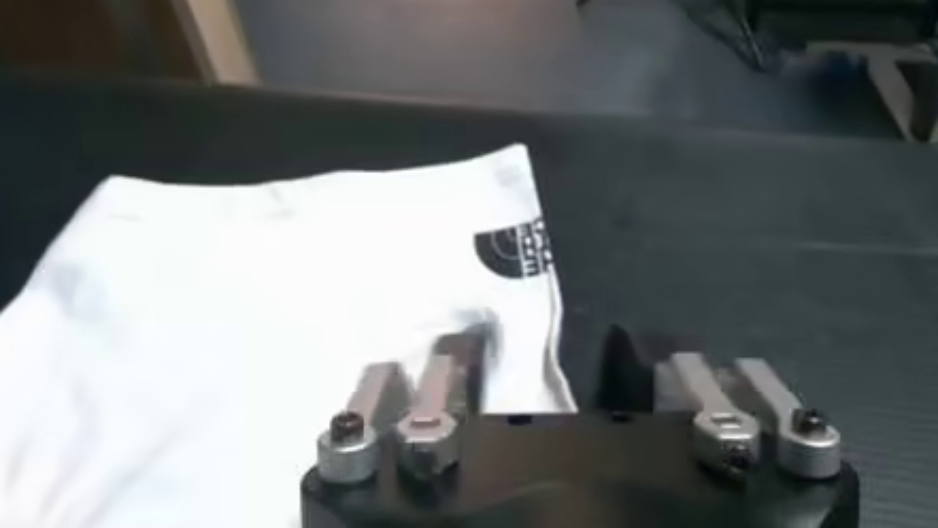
Estimate the small black logo's real width, not how big it looks in the image.
Answer:
2.6 cm.
distance camera the small black logo
Answer:
25.8 cm.
